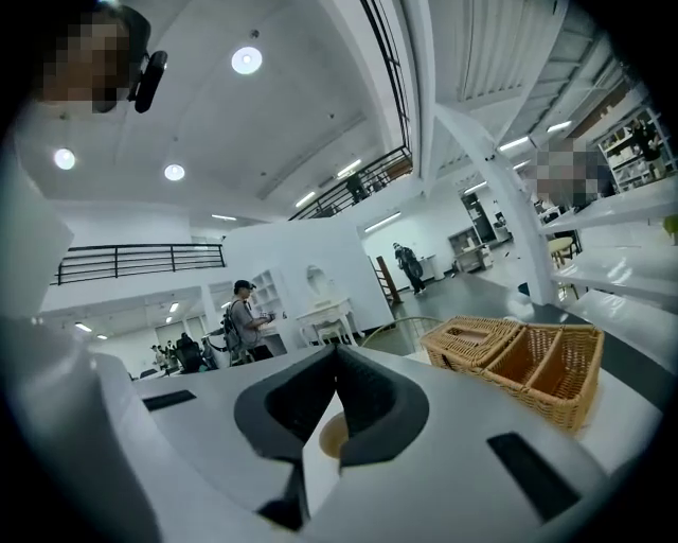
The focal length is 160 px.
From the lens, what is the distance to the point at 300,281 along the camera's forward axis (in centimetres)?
311.9

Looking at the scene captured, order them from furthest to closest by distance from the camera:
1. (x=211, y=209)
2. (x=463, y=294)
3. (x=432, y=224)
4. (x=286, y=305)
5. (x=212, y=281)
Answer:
(x=211, y=209) → (x=432, y=224) → (x=212, y=281) → (x=286, y=305) → (x=463, y=294)

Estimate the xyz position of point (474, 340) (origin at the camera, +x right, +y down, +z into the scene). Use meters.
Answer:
(0.234, 0.127, 0.214)

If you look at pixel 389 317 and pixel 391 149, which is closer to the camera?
pixel 389 317

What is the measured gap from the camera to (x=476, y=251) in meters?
3.71

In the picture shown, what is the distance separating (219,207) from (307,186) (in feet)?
13.29

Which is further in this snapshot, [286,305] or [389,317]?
[286,305]

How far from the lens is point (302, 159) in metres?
5.49

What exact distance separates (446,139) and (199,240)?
813.1cm

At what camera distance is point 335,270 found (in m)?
2.86

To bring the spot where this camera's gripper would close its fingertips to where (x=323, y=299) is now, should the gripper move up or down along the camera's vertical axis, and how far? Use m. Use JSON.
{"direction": "down", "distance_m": 0.538}

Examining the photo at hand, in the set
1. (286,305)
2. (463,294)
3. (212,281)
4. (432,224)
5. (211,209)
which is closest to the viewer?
(463,294)

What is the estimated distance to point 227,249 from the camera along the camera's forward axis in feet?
13.38

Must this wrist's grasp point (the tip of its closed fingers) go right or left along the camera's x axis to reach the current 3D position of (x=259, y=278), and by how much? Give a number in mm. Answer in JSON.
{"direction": "left", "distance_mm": 1829}

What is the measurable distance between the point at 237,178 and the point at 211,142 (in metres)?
1.85

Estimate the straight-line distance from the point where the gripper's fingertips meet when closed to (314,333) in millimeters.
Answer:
2893

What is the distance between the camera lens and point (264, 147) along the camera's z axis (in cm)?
435.0

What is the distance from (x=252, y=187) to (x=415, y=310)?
23.585ft

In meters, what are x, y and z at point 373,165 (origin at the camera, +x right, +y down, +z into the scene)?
(1.070, -3.144, 4.403)

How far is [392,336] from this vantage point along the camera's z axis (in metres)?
2.18

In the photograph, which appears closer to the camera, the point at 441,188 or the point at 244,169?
the point at 441,188

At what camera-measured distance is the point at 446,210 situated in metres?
4.07

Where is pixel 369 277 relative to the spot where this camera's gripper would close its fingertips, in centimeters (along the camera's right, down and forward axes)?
(51.9, 11.1, 255.3)

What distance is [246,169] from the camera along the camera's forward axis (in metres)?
4.83

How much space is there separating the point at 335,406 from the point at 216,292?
208.27 inches

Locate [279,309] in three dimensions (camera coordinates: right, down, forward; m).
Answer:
(-1.289, 0.898, 3.275)

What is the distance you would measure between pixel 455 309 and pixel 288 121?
6.35m
